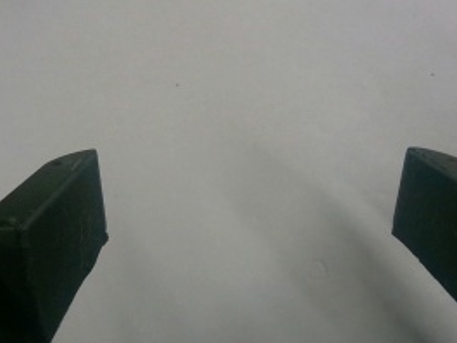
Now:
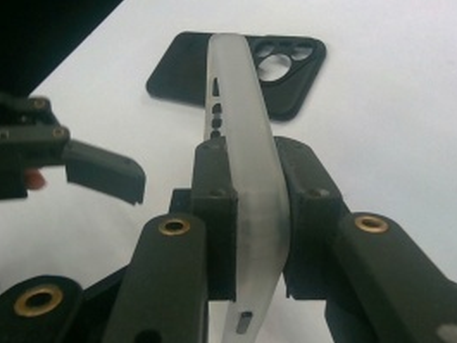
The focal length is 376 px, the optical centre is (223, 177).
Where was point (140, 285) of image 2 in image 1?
on the gripper
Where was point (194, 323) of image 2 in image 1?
on the gripper
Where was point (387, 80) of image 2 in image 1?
out of view
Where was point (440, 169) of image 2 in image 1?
out of view
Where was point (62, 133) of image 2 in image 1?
moved
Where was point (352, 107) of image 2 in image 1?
out of view
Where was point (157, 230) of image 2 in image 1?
on the gripper
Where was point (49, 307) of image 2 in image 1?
on the gripper
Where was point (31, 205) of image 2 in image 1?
out of view
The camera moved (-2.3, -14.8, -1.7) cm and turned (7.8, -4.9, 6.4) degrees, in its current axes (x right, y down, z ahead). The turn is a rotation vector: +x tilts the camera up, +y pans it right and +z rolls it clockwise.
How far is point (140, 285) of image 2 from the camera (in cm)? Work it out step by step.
In image 1: it moves with the camera, so can't triangulate
Estimated depth: about 6.0 cm
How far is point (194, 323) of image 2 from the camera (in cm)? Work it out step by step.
In image 1: it moves with the camera, so can't triangulate
Estimated depth: about 5.2 cm
